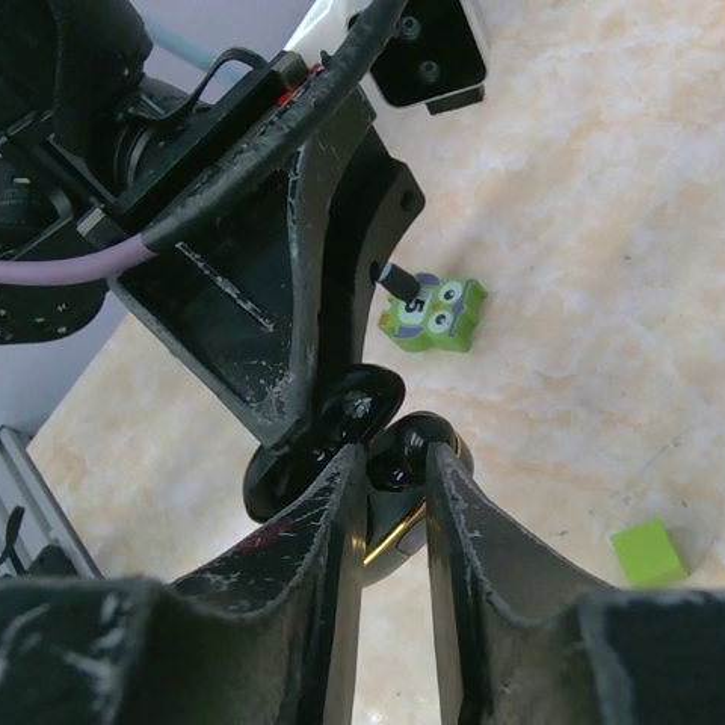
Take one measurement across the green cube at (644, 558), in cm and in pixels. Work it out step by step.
Real span ≈ 2.5 cm
Endpoints: (623, 568), (672, 545)
Span in the image = √((672 - 623)² + (568 - 545)²) = 54 px
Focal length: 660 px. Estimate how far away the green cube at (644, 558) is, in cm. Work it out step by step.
Distance from the camera = focal length × real span / span in the image = 660 × 2.5 / 54 = 30.6 cm
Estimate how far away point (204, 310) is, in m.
0.191
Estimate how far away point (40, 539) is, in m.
0.572
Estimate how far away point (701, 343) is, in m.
0.363
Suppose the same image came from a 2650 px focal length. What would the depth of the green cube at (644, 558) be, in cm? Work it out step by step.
Distance from the camera = focal length × real span / span in the image = 2650 × 2.5 / 54 = 122.7 cm
